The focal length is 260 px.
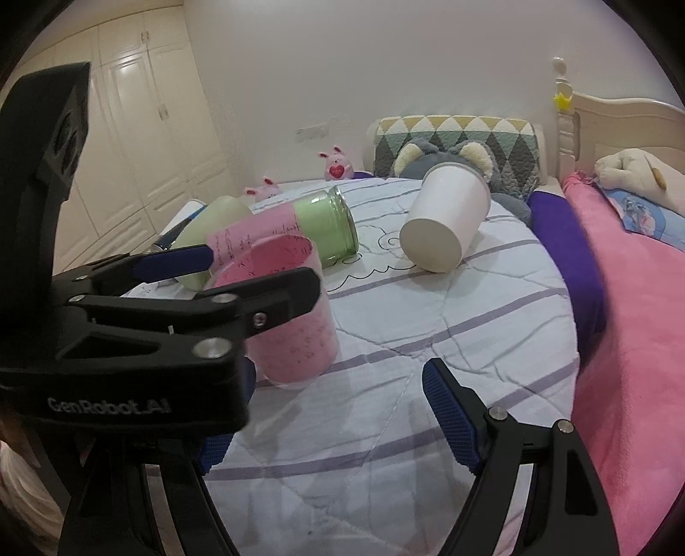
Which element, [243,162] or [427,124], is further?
[243,162]

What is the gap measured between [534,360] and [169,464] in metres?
0.171

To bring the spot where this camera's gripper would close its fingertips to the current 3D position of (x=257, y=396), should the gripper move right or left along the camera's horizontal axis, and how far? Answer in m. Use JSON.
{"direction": "left", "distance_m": 0.049}

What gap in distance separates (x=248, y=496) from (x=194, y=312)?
0.100 meters

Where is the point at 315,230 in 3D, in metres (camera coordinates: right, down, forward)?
(-0.018, -0.051, 0.211)

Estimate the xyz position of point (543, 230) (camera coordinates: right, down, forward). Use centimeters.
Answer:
(48.0, -14.5, 46.7)

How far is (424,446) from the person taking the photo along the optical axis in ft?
0.328

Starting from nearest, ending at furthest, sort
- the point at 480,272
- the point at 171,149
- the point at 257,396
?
the point at 257,396 < the point at 480,272 < the point at 171,149

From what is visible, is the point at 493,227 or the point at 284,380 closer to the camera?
the point at 284,380

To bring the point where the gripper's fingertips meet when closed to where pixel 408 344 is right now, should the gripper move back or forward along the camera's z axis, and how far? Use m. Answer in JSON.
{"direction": "forward", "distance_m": 0.023}

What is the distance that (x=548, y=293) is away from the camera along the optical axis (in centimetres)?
15.0

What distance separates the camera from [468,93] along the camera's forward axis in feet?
2.423

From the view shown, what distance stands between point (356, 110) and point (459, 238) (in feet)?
4.052

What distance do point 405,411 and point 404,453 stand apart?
0.073 feet

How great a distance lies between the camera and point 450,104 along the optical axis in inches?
32.14

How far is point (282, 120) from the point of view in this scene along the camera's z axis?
1.314 metres

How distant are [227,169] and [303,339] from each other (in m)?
2.182

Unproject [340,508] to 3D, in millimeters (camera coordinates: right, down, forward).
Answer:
(1, 93, 85)

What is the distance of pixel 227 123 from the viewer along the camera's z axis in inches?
60.24

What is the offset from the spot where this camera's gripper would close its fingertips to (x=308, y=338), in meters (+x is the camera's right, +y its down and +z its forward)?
(-0.016, -0.013, 0.003)

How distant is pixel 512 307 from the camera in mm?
150

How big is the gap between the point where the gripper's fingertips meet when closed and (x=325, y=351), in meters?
0.017

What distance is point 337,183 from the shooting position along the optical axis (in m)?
0.461

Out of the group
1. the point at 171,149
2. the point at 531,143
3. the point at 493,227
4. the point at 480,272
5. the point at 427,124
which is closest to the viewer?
the point at 480,272

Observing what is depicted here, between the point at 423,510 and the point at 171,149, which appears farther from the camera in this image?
the point at 171,149

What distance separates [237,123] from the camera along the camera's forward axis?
1485 millimetres

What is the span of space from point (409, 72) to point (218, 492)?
51.45 inches
